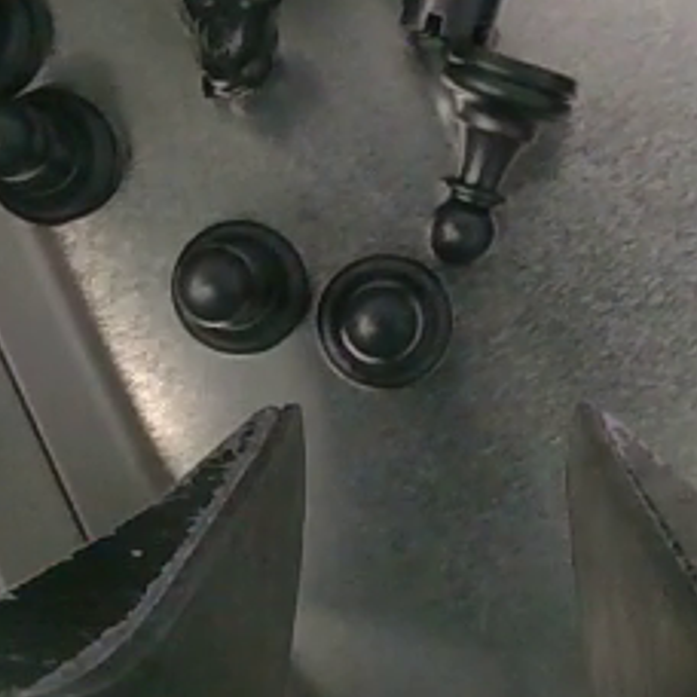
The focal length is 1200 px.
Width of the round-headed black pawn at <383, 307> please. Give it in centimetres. 2.1 centimetres.
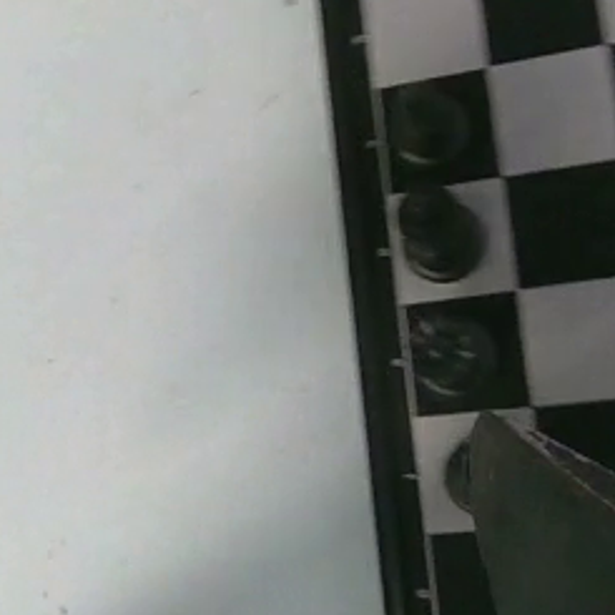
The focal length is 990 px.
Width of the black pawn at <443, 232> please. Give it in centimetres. 2.4 centimetres.
